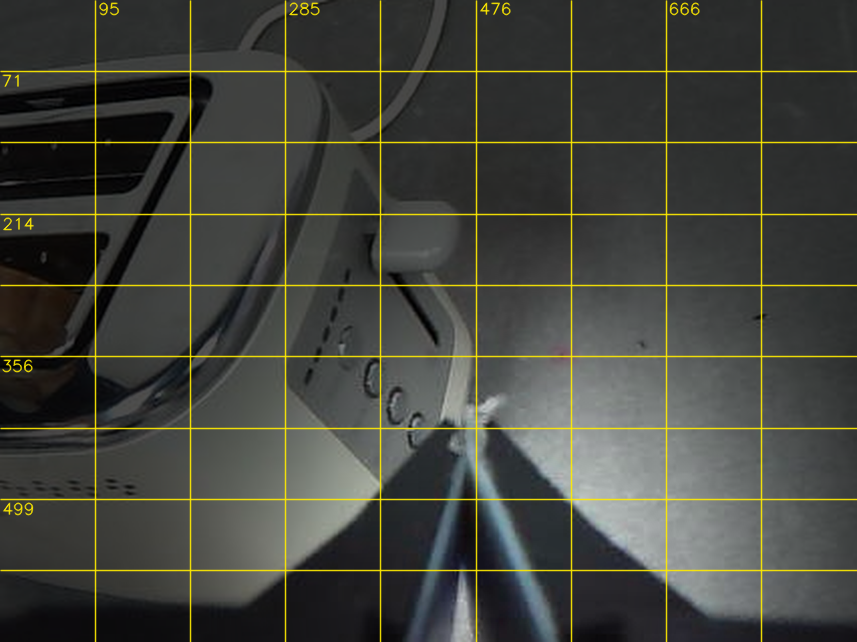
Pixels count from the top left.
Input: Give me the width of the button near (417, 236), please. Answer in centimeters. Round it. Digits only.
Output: 3
